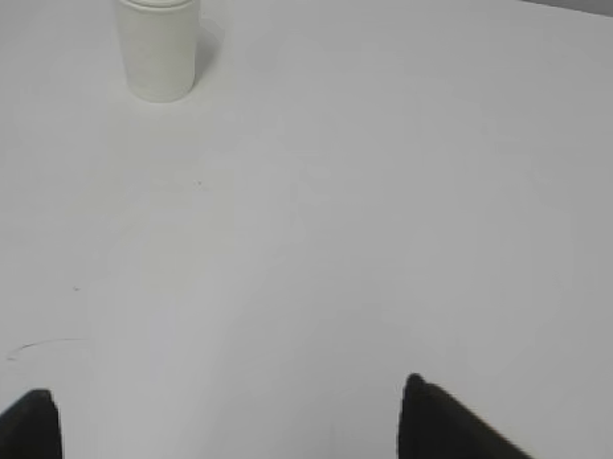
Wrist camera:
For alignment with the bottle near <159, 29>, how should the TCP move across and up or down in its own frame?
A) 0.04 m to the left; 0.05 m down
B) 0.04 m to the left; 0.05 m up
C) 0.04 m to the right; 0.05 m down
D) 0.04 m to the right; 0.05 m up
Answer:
B) 0.04 m to the left; 0.05 m up
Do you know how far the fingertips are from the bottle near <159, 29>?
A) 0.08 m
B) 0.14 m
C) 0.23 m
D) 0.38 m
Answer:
D) 0.38 m
